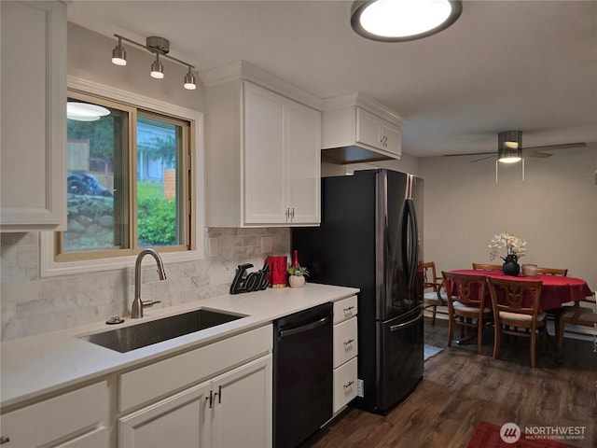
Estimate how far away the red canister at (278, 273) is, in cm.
299.4
